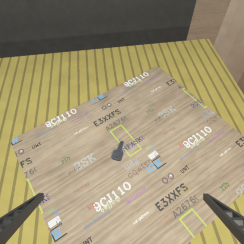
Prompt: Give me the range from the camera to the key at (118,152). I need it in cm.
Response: Approx. 41.5 cm.

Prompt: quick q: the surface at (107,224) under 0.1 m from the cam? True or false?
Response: False.

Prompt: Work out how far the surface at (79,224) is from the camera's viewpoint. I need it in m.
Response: Approx. 0.345 m.

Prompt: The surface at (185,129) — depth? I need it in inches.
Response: Approx. 17.6 in.

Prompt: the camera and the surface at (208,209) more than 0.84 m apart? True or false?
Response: False.

